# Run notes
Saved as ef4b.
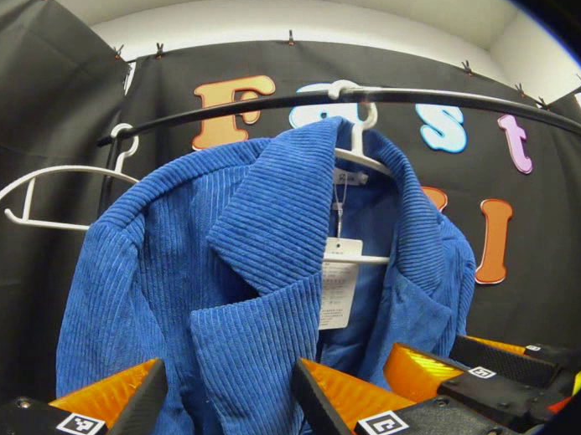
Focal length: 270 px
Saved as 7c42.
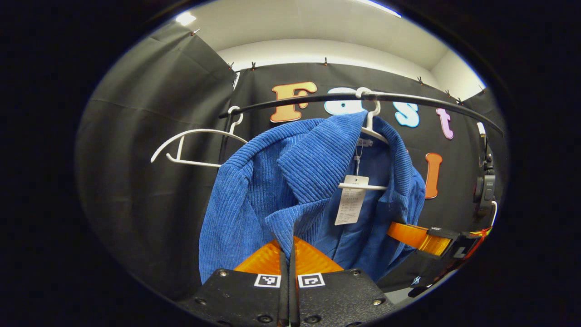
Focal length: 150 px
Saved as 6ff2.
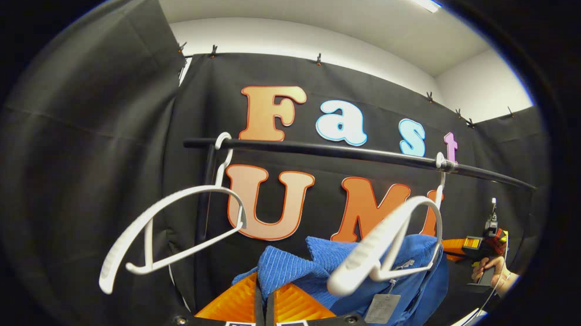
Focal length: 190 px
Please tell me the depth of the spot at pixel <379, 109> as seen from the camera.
Estimated at 0.789 m.

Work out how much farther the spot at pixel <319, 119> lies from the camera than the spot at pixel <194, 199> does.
About 0.100 m.

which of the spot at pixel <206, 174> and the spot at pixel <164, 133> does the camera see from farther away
It's the spot at pixel <164, 133>.

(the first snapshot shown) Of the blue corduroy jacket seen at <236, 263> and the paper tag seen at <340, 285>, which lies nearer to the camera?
The blue corduroy jacket, it seems.

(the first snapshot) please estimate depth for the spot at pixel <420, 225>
0.215 m.

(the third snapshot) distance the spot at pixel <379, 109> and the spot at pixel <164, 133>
About 0.931 m.

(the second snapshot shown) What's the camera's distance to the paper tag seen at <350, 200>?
Looks like 0.216 m.

